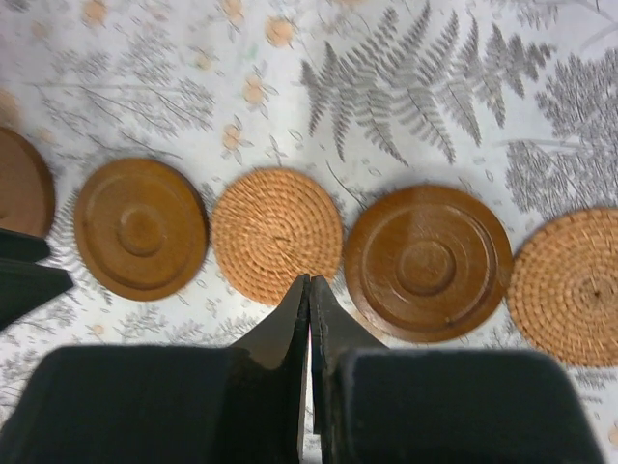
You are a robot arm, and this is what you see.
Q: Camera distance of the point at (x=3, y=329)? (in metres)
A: Approx. 0.185 metres
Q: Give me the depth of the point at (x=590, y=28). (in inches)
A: Approx. 8.8 inches
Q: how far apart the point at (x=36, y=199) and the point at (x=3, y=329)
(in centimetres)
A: Approx. 14.3 centimetres
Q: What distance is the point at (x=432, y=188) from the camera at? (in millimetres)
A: Approx. 244 millimetres
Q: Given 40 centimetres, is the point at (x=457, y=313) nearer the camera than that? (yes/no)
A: Yes
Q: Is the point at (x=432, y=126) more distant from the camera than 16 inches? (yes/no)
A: No
